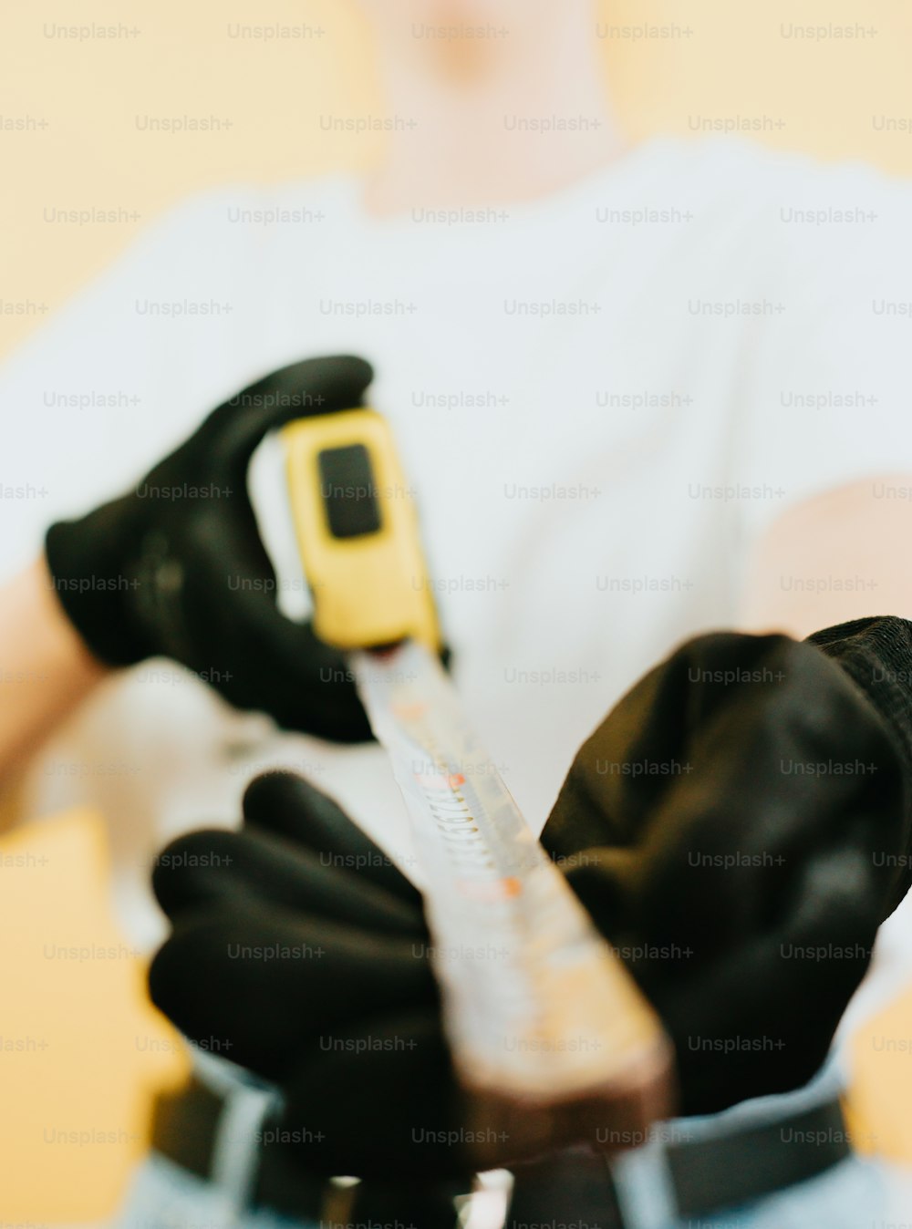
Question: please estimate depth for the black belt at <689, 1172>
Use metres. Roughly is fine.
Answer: 0.48 metres

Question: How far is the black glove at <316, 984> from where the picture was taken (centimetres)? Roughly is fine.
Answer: 33 centimetres

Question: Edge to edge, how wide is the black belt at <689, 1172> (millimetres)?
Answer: 40 millimetres

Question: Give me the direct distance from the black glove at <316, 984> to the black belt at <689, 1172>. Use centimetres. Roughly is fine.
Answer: 24 centimetres

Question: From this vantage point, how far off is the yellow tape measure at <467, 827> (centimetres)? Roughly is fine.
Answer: 36 centimetres

